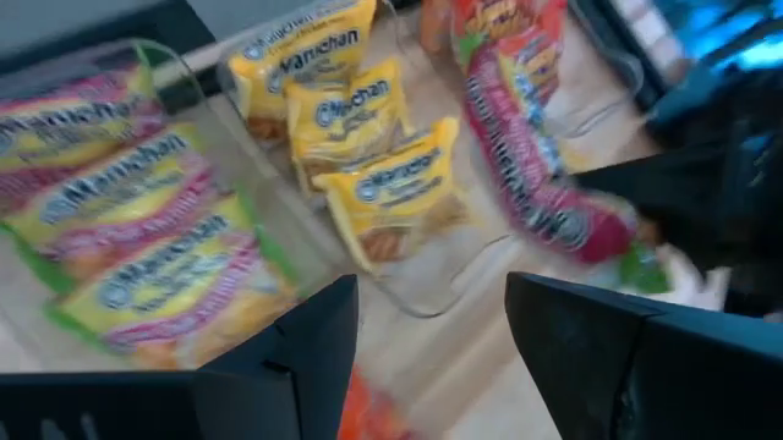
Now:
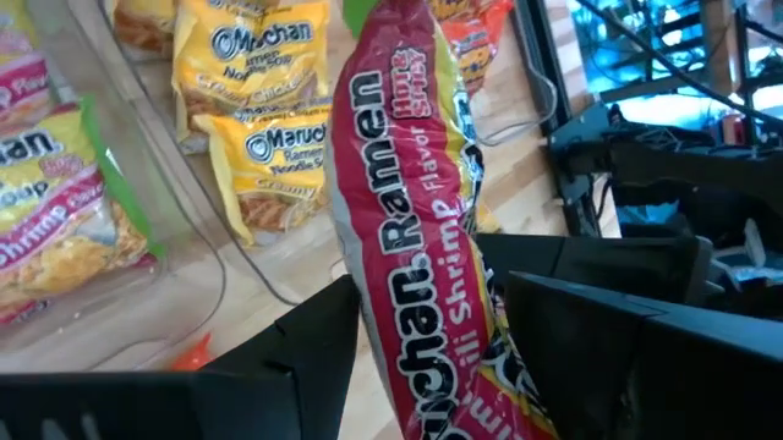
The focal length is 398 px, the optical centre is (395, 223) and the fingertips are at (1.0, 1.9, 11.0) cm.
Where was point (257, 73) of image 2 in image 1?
[353, 131]
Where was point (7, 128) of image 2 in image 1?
[196, 217]
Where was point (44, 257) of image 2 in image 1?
[231, 308]
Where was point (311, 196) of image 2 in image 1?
[419, 222]
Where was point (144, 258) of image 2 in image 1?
[298, 301]
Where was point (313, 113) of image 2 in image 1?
[405, 151]
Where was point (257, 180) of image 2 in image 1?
[371, 218]
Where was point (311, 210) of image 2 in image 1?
[423, 235]
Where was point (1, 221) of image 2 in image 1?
[201, 285]
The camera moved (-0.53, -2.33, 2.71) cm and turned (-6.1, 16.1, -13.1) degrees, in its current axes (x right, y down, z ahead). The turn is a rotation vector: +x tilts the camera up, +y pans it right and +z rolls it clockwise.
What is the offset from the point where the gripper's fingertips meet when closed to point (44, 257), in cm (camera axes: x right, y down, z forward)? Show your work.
Same point in image 1: (231, 308)
Lens distortion: small
Without the rotation = (231, 308) rotated by (6.1, -16.1, 13.1) degrees = (69, 216)
Shift in y = 216 − 257 = -41 px
Pixels from centre = 216 − 223 = -7 px
Depth = (focal length × move down − pixels from centre × move ahead) / shift = (398 × (-2.33) − (-7) × 2.71) / (-41) = (-927.34 − (-18.97)) / (-41) = -908.37 / (-41) = 22.2 cm
Right of the camera ≈ -19.9 cm
Down from the camera ≈ 1.9 cm
From the fingertips = (right, down, depth) − fingertips = (-19.9, 1.9, 22.2) − (1.0, 1.9, 11.0) = (-20.9, 0.0, 11.2) cm
Between the fingers? no
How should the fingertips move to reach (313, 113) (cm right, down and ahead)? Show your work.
Same point in image 1: (405, 151)
Lens distortion: small
Without the rotation = (405, 151) rotated by (6.1, -16.1, 13.1) degrees = (313, 95)
Shift in y = 95 − 113 = -18 px
Pixels from centre = 95 − 223 = -128 px
Depth = (focal length × move down − pixels from centre × move ahead) / shift = (398 × (-2.33) − (-128) × 2.71) / (-18) = (-927.34 − (-346.88)) / (-18) = -580.46 / (-18) = 32.2 cm
Right of the camera = (x − centre x) × depth / focal length = (313 − 395) × 32.2 / 398 = -6.6 cm
Down from the camera = (y − centre y) × depth / focal length = (113 − 223) × 32.2 / 398 = -8.9 cm
From the fingertips = (right, down, depth) − fingertips = (-6.6, -8.9, 32.2) − (1.0, 1.9, 11.0) = (-7.6, -10.8, 21.2) cm
Between the fingers? no
